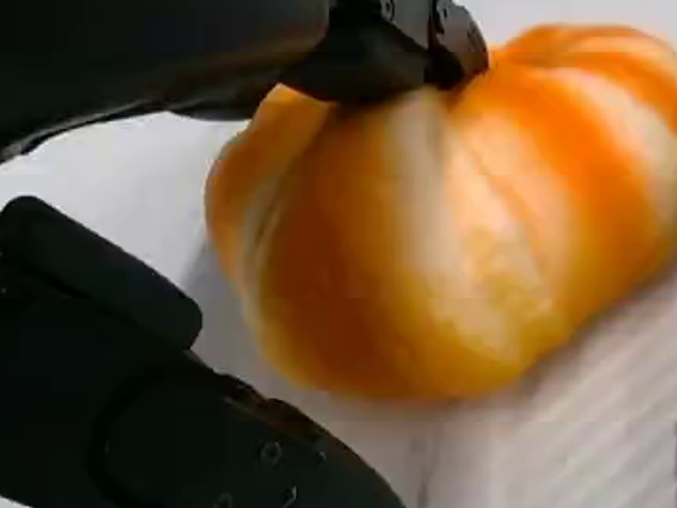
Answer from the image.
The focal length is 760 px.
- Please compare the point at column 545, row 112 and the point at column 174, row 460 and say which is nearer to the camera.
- The point at column 174, row 460.
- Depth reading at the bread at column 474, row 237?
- 12.9 centimeters.
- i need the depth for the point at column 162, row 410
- 8.9 centimeters.
